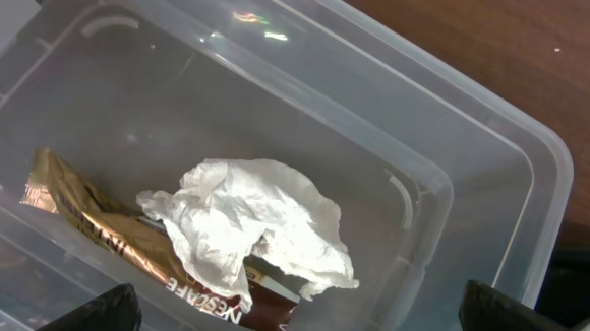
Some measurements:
How much lateral travel brings the tool tip in line with the brown wrapper? Measure in millimeters.
137 millimeters to the left
what depth is the brown wrapper at
Measure in millimeters.
186 millimeters
